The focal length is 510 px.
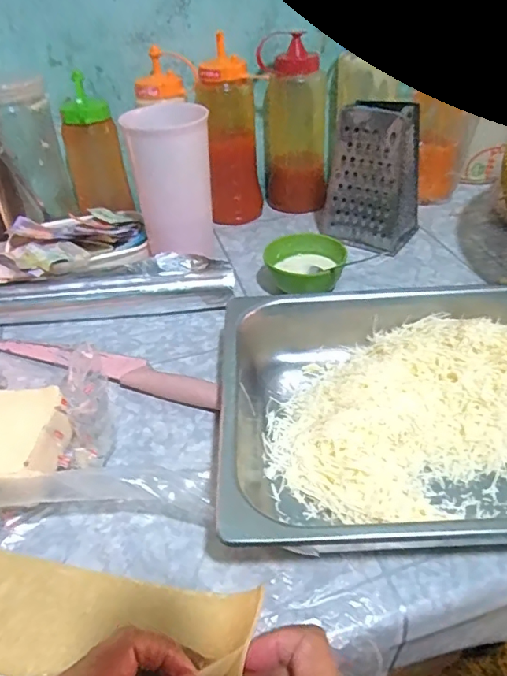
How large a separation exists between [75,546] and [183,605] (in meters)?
0.094

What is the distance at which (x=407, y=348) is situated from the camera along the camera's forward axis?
0.447 meters

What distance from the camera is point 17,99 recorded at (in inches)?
23.25

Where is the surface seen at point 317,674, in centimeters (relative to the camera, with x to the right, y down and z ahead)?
(3.2, 16.9, 25.9)

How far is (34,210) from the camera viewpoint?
68.4 cm

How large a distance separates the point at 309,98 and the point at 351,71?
0.213 ft

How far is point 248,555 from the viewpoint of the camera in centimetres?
34.7

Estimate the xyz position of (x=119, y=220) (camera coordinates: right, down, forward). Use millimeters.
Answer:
(-166, -146, 637)

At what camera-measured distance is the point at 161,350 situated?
53.3cm

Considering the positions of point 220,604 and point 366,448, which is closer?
point 220,604

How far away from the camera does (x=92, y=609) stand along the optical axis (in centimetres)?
32.1

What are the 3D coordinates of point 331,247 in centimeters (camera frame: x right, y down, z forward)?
(8.9, -10.4, 59.2)

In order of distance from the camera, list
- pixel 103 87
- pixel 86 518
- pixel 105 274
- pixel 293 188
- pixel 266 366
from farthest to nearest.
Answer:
pixel 293 188 → pixel 103 87 → pixel 105 274 → pixel 266 366 → pixel 86 518

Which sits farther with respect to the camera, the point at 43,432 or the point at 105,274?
the point at 105,274

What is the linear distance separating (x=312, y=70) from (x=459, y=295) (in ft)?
1.211

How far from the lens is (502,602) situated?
344mm

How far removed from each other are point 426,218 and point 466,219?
0.054m

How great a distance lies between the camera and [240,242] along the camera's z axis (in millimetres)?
714

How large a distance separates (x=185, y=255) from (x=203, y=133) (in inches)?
5.16

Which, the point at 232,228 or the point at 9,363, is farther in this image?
the point at 232,228

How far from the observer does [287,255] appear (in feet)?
1.986

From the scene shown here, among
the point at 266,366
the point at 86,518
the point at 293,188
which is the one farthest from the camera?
the point at 293,188

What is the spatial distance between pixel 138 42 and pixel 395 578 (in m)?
0.655
